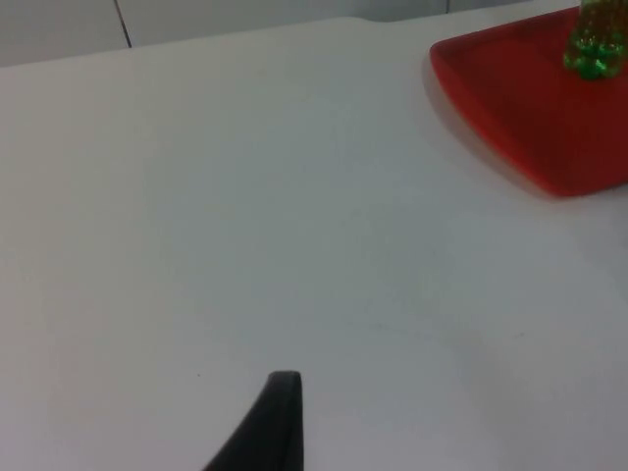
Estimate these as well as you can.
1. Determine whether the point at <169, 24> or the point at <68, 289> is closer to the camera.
The point at <68, 289>.
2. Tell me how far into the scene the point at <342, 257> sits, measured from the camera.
496 mm.
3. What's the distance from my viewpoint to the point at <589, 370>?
422 mm.
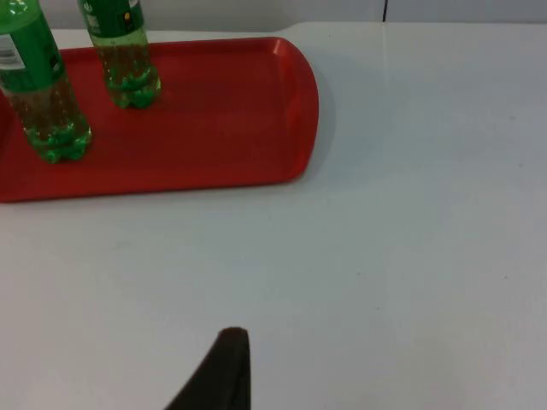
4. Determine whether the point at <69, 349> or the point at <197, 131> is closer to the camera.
The point at <69, 349>.
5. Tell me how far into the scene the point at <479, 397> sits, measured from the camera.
388 mm.
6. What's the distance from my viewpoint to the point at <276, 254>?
477 mm.
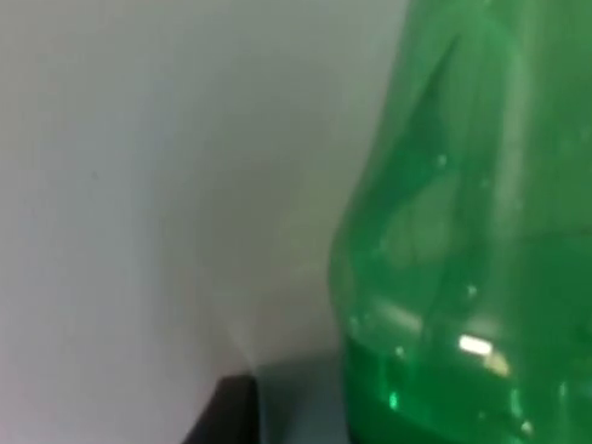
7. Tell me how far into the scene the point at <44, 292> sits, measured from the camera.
104 mm.
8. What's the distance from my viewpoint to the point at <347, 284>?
111 mm.
